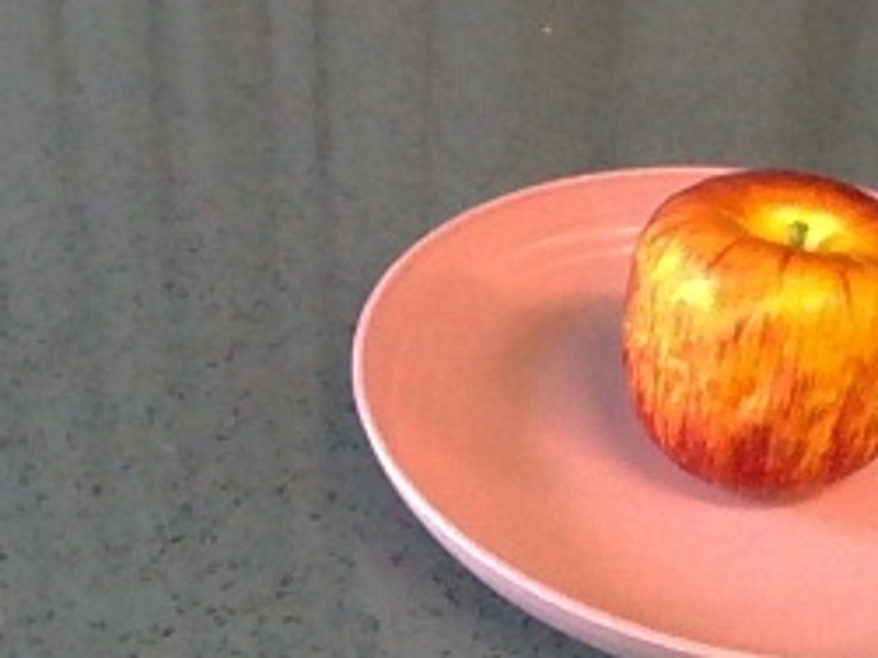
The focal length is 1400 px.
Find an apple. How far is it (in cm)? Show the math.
Pixel: (781, 309)
Edge pixels: (780, 173), (780, 495)
Size in the image = 495 - 173 = 322 px
Actual size ≈ 7.3 cm
Depth = focal length · actual size / size in the image = 1400 · 7.3 / 322 = 31.7 cm
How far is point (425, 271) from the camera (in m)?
0.374
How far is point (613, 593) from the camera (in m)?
0.299
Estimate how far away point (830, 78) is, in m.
0.553
